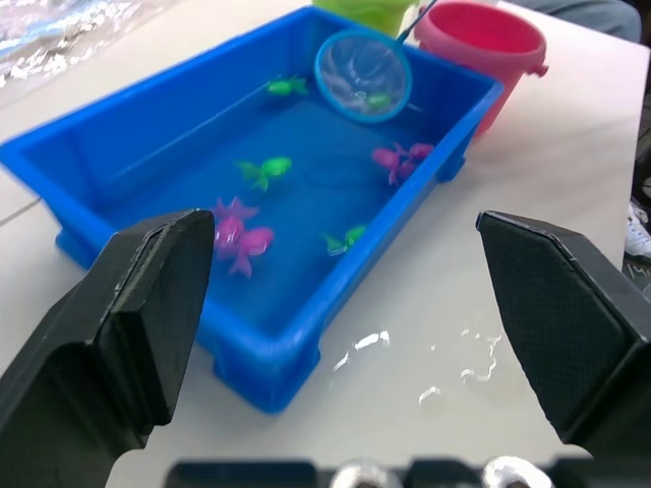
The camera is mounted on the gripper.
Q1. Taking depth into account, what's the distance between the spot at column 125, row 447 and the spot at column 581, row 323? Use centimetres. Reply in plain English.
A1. Best guess: 7.7 cm.

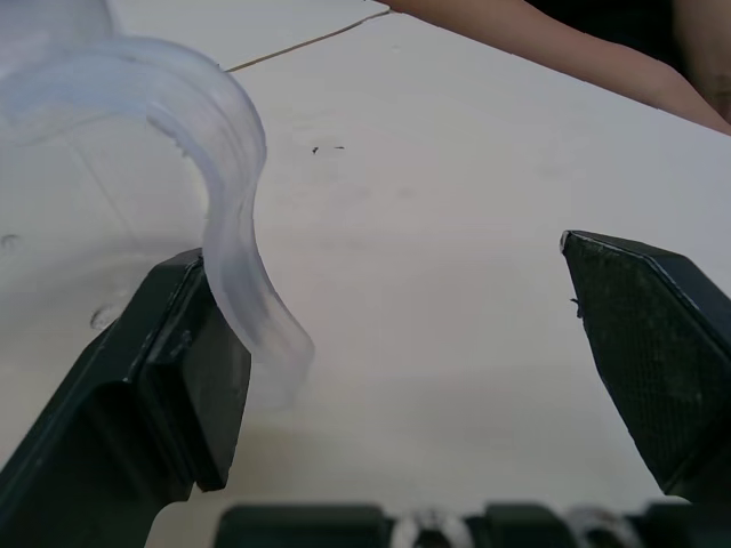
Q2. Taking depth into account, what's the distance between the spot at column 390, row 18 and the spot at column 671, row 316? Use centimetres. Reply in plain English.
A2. Best guess: 35.0 cm.

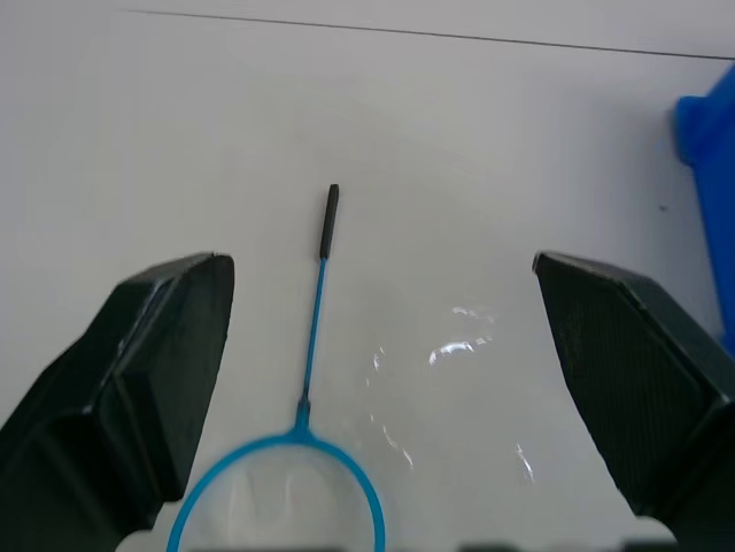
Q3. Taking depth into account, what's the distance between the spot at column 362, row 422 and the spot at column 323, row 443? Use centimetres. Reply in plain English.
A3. Best guess: 1.5 cm.

